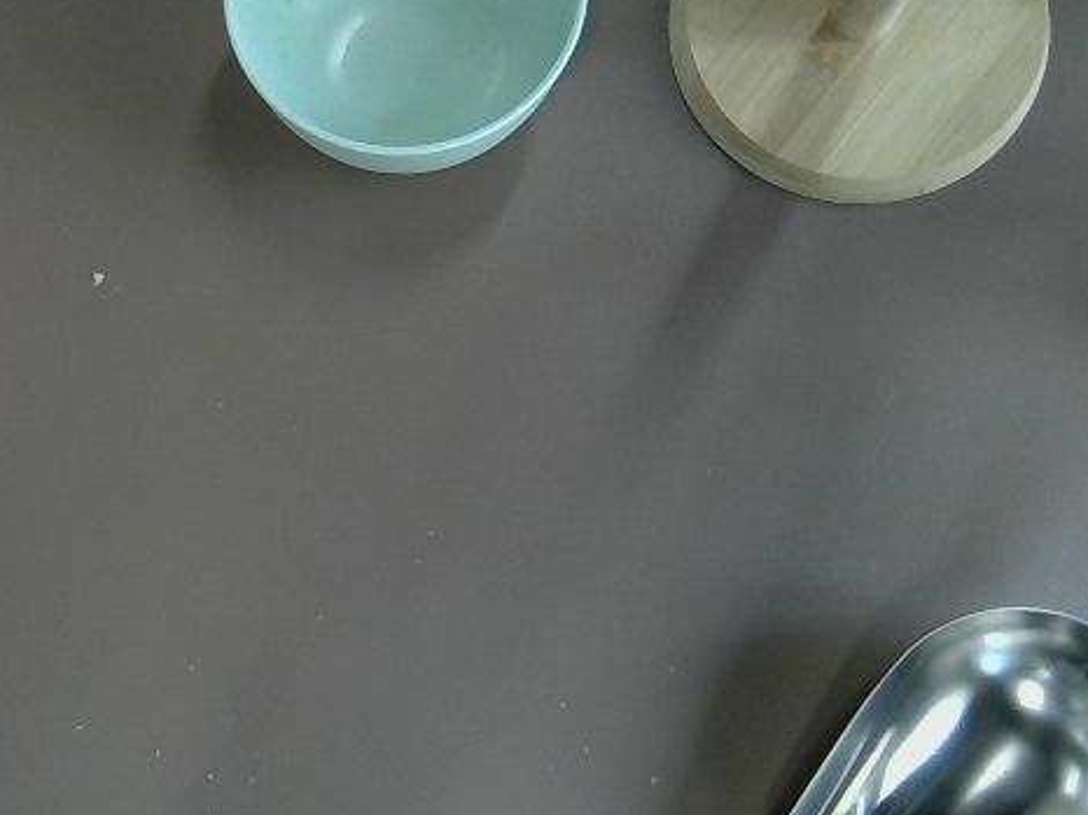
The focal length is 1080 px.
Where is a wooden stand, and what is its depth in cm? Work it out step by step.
Pixel: (853, 82)
Opposite edges: (680, 84), (1040, 84)
Size in pixels = 1040 - 680 = 360 px
True size ≈ 14.0 cm
Distance = focal length · true size / size in pixels = 1080 · 14.0 / 360 = 42.0 cm
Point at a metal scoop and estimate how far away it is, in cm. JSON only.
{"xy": [974, 795], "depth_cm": 37.6}
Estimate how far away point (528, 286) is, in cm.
43.5
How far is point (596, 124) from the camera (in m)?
0.444
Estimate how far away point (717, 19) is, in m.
0.436
